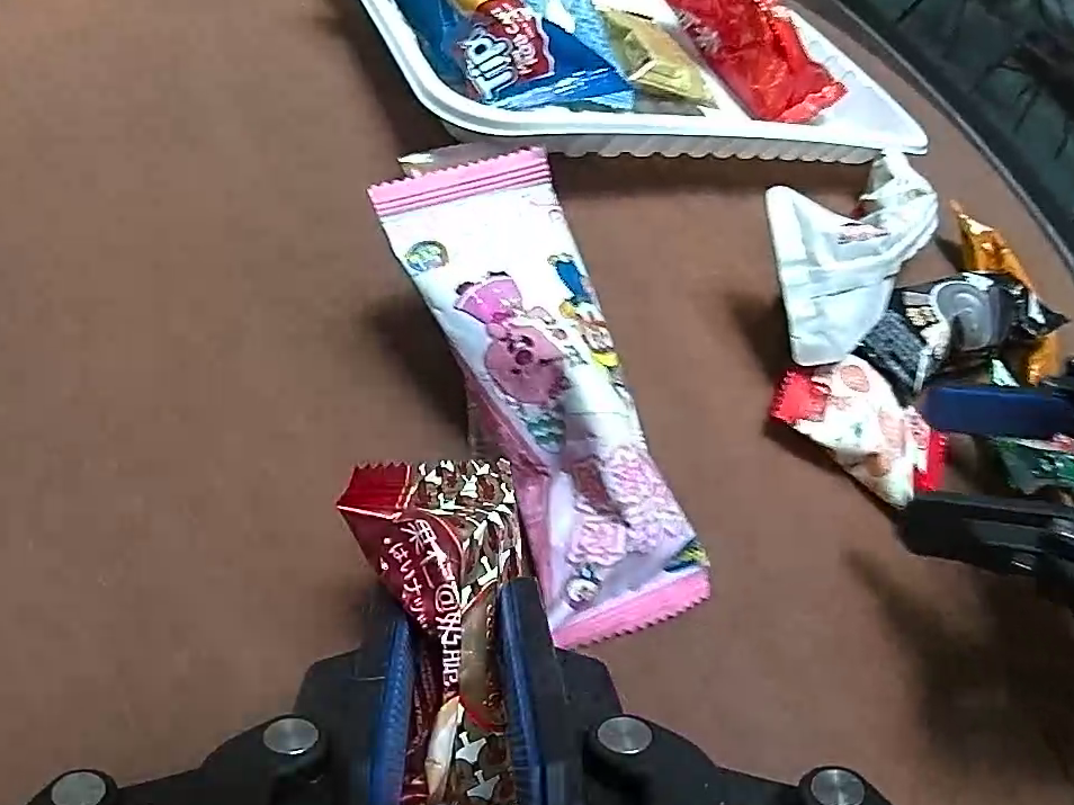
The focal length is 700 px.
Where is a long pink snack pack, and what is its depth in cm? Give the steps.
Pixel: (548, 402)
Endpoints: (452, 166), (639, 629)
Apparent size = √((639 - 452)² + (629 - 166)²) = 499 px
Physical size ≈ 13.0 cm
Depth = focal length · physical size / apparent size = 700 · 13.0 / 499 = 18.2 cm
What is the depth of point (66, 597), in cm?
13.9
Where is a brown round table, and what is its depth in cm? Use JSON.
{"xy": [82, 332], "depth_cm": 17.5}
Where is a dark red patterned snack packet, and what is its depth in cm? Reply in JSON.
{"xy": [448, 570], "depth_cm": 10.9}
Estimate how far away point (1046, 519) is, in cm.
15.6
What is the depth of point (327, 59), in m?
0.271
